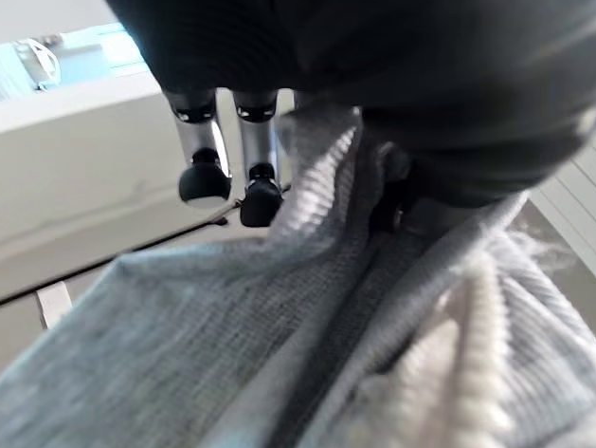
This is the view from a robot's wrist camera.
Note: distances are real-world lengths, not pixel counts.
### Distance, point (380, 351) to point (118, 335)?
~57 mm

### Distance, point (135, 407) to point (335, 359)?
~42 mm

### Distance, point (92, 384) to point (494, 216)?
~93 mm

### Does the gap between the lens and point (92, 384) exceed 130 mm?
no

